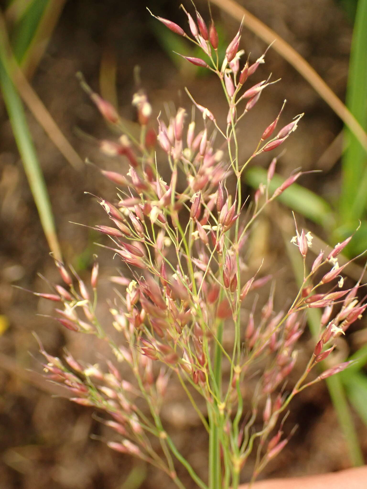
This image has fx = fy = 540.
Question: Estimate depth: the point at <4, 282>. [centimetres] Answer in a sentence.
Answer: The point at <4, 282> appears at a camera distance of 12.3 cm.

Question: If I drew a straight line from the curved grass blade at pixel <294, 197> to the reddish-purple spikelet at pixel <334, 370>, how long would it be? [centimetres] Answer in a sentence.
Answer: As the crow flies, the curved grass blade at pixel <294, 197> to the reddish-purple spikelet at pixel <334, 370> is 5.5 cm.

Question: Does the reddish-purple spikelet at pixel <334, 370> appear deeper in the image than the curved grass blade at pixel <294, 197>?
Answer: No

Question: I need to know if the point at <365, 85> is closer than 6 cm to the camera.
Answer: No

